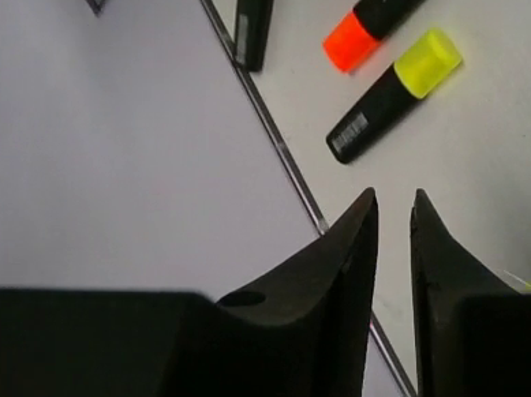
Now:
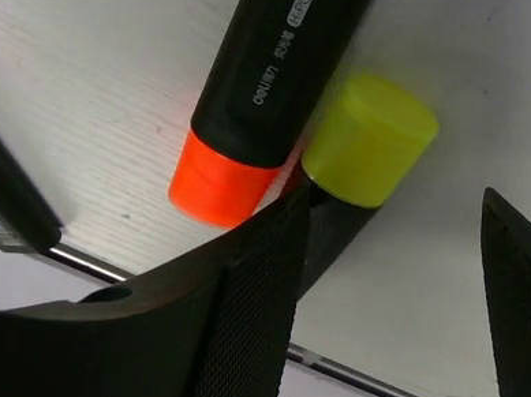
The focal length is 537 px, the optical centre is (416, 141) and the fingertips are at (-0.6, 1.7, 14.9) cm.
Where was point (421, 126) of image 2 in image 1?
[451, 57]
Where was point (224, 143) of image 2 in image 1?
[362, 17]
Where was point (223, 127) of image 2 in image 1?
[366, 8]
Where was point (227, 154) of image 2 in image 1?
[360, 23]
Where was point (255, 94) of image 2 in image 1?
out of view
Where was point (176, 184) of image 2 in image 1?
[330, 38]
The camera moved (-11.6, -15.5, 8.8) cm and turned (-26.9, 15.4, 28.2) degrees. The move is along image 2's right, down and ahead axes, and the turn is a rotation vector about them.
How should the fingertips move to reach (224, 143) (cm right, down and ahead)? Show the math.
Same point in image 1: (362, 17)
Lens distortion: small
With the camera's turn undone = (362, 17) rotated by (26.9, -15.4, -28.2) degrees = (27, -221)
Parallax in y = -221 - 143 = -364 px
Pixels from centre = -221 - 141 = -362 px
Depth = (focal length * move down - pixels from centre * move ahead) / parallax = (537 * (-15.5) - (-362) * 8.8) / (-364) = (-8323.5 - (-3185.6)) / (-364) = -5137.9 / (-364) = 14.1 cm
Right of the camera = (x - centre x) * depth / focal length = (224 - 416) * 14.1 / 537 = -5.0 cm
Down from the camera = (y - centre y) * depth / focal length = (143 - 141) * 14.1 / 537 = 0.1 cm
Offset = (right, down, depth) - fingertips = (-5.0, 0.1, 14.1) - (-0.6, 1.7, 14.9) = (-4.4, -1.6, -0.8) cm
Is that point where the fingertips would close? maybe
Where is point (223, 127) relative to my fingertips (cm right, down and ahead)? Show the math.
Same point in image 1: (366, 8)
Lens distortion: small
With the camera's turn undone = (366, 8) rotated by (26.9, -15.4, -28.2) degrees = (23, -237)
Parallax in y = -237 - 127 = -364 px
Pixels from centre = -237 - 141 = -378 px
Depth = (focal length * move down - pixels from centre * move ahead) / parallax = (537 * (-15.5) - (-378) * 8.8) / (-364) = (-8323.5 - (-3326.4)) / (-364) = -4997.1 / (-364) = 13.7 cm
Right of the camera = (x - centre x) * depth / focal length = (223 - 416) * 13.7 / 537 = -4.9 cm
Down from the camera = (y - centre y) * depth / focal length = (127 - 141) * 13.7 / 537 = -0.4 cm
Offset = (right, down, depth) - fingertips = (-4.9, -0.4, 13.7) - (-0.6, 1.7, 14.9) = (-4.3, -2.1, -1.2) cm
Is that point where the fingertips would close? no
